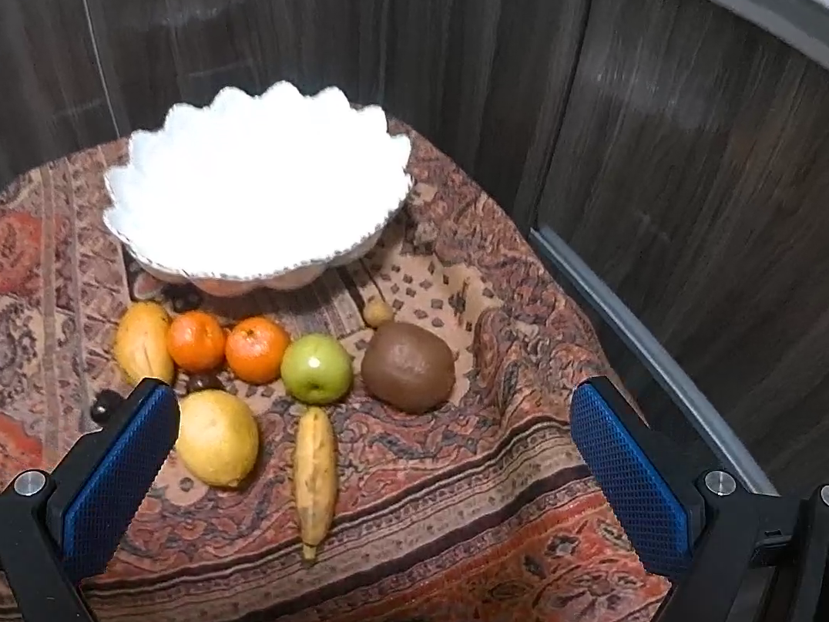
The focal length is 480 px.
Input: how wide the kiwi at (407, 363) is in millimeters? Format: JSON
Output: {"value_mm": 62}
Input: What gripper opening do I need for the apple in millimeters? Format: JSON
Output: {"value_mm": 47}
Input: How far would I have to move to get from the banana at (317, 443) to the lemon at (219, 432) in a straight line in millimeters? Format: JSON
Output: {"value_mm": 61}
